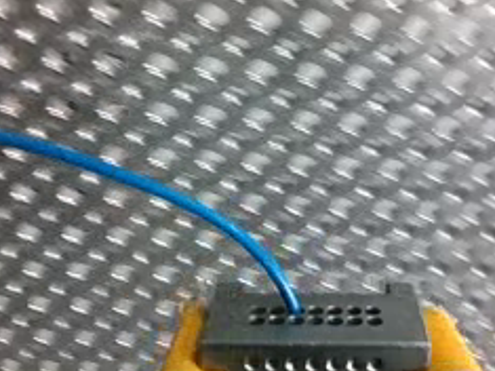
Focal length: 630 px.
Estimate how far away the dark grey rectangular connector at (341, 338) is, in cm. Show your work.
Actual size ~ 4.0 cm
Edges: (201, 338), (426, 338)
Size in the image = 426 - 201 = 225 px
Depth = focal length * actual size / size in the image = 630 * 4.0 / 225 = 11.2 cm
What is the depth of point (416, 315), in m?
0.119
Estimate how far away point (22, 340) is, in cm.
31.8
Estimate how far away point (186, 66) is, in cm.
25.3
